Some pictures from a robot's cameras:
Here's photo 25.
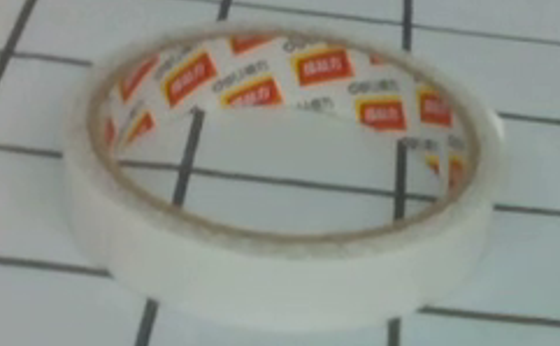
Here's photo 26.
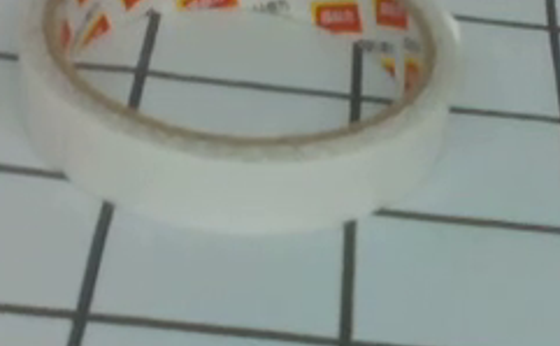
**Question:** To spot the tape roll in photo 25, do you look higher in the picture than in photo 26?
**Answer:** No

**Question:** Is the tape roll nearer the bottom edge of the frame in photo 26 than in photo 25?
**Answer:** No

